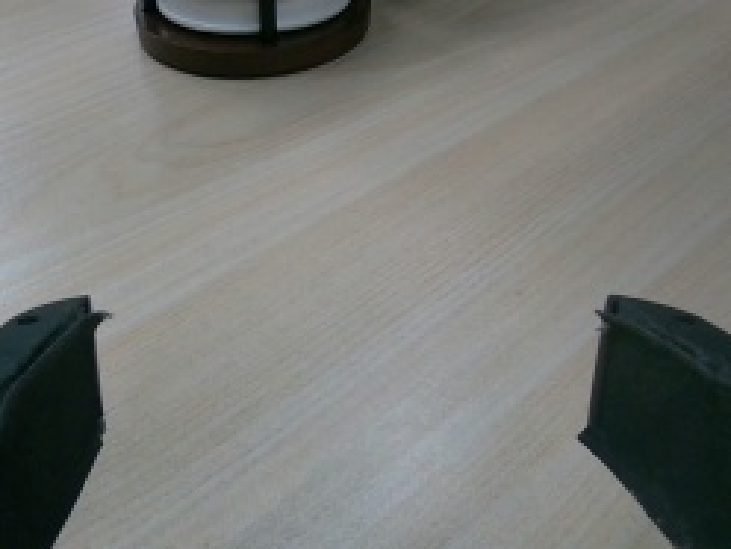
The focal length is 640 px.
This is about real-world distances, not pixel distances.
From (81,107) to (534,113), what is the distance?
0.17m

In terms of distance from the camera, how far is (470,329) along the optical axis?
0.17 meters

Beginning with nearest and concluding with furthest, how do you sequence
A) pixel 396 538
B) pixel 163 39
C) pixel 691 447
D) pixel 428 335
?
pixel 691 447
pixel 396 538
pixel 428 335
pixel 163 39

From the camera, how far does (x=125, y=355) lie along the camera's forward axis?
158 millimetres

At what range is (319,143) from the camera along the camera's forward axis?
22.9 centimetres

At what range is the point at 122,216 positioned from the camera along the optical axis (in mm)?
195

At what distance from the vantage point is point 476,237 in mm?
197

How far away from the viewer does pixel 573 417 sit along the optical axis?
15.3cm

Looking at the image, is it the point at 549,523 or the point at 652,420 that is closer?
the point at 652,420

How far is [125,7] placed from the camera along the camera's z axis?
1.013ft

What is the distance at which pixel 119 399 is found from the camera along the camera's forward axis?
0.486 ft

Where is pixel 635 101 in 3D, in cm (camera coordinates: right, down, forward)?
(10.2, -6.6, 25.7)

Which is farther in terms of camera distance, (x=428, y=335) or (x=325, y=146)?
(x=325, y=146)

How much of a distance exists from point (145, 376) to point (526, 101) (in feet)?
0.59

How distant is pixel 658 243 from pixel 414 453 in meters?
0.11

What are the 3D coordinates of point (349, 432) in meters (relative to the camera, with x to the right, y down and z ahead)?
(-0.004, 0.036, 0.146)

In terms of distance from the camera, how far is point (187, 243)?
0.19 meters

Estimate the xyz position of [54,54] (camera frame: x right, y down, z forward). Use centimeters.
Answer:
(-13.8, -9.8, 27.2)

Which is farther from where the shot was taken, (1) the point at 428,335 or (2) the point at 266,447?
(1) the point at 428,335

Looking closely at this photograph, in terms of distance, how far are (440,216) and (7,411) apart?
6.06 inches

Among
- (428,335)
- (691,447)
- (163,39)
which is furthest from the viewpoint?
(163,39)

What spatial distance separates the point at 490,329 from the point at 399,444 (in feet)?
0.14

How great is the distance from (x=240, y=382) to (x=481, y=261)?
0.259ft
